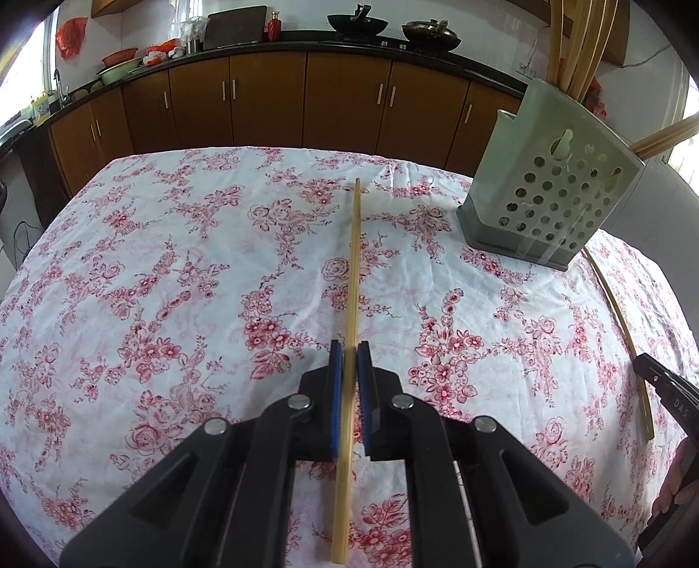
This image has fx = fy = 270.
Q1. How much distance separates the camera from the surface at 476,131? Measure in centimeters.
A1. 108.1cm

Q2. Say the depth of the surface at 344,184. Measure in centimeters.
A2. 23.1cm

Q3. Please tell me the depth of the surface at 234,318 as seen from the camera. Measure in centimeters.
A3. 13.4cm

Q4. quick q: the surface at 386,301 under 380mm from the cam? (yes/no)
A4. Yes

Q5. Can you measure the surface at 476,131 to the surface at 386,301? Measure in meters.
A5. 1.367m

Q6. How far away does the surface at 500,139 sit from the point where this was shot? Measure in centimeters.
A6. 15.3cm

